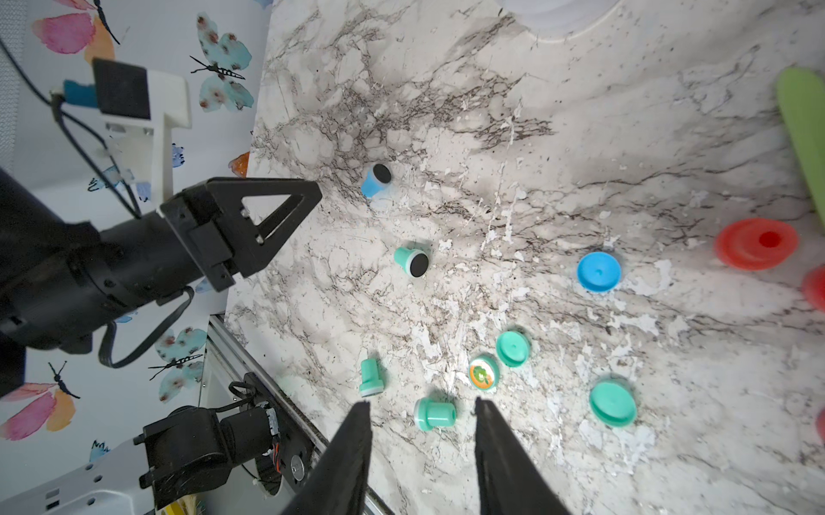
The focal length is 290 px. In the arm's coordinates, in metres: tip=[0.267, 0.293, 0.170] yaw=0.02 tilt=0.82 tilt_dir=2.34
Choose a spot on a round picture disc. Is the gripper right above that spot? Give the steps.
Round picture disc: at (484, 374)
Where the gripper would land: (540, 343)
Gap right in the image ≈ -0.045 m
Gap up in the image ≈ -0.028 m
Image right, in the arm's axes = (cos(yaw), sin(yaw)) = (cos(0.02), sin(0.02)) = (1.000, 0.020)
Image up, in the arm's axes = (-sin(yaw), cos(yaw)) = (-0.020, 1.000)
Move = gap right × image right + gap up × image up = -0.045 × (1.000, 0.020) + (-0.028) × (-0.020, 1.000) = (-0.044, -0.029) m
Target = tip + move = (0.267, 0.293) + (-0.044, -0.029) = (0.223, 0.264) m
Distance to move = √((-0.044)² + (-0.029)²) = 0.053 m
Lined up (within 0.02 m)? 0.053 ≥ 0.02, so no
